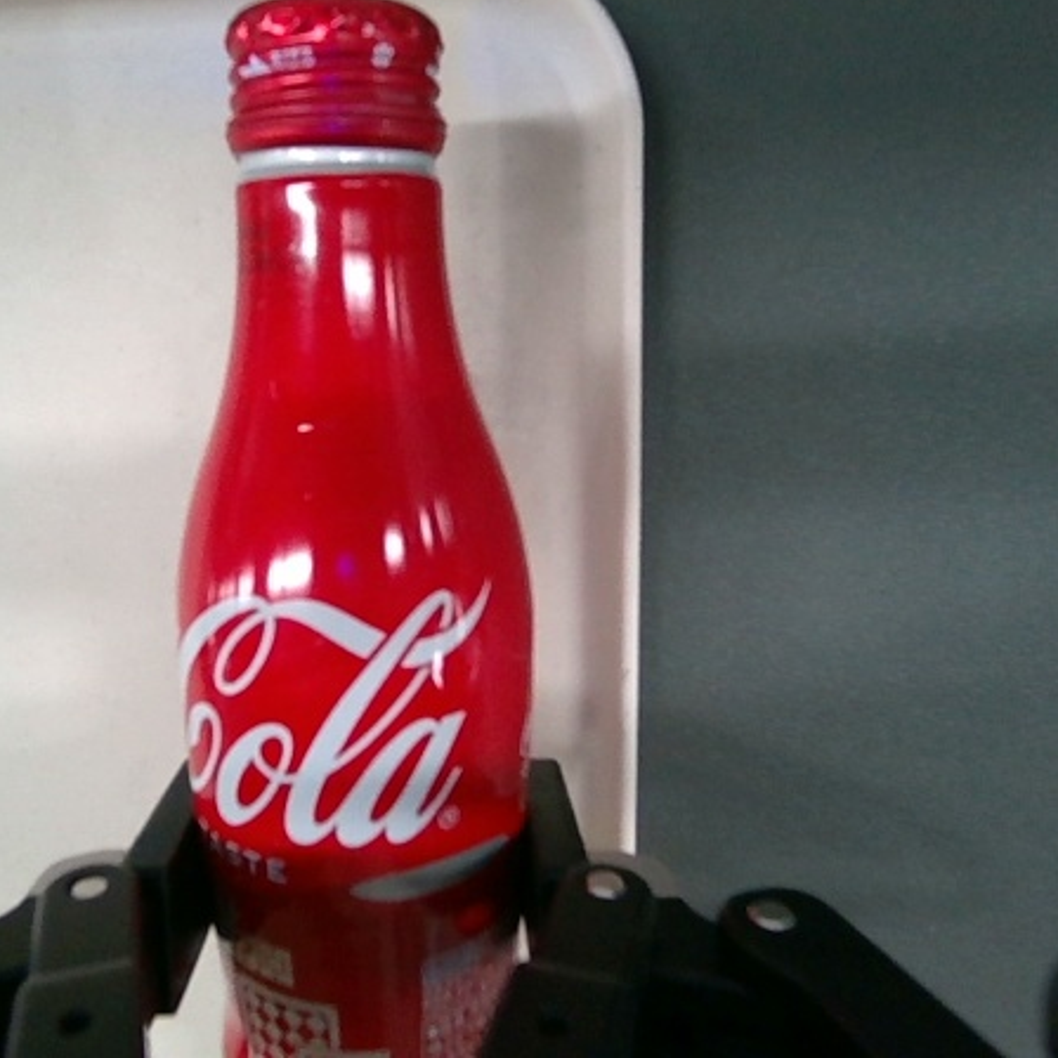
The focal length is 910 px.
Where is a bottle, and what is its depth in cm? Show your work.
Pixel: (355, 598)
Edges: (187, 526), (516, 526)
Size in pixels = 516 − 187 = 329 px
Actual size ≈ 4.1 cm
Distance from the camera = focal length × actual size ÷ size in pixels = 910 × 4.1 ÷ 329 = 11.3 cm
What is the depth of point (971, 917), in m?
0.19
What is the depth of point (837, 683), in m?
0.18
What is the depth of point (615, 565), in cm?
17.6
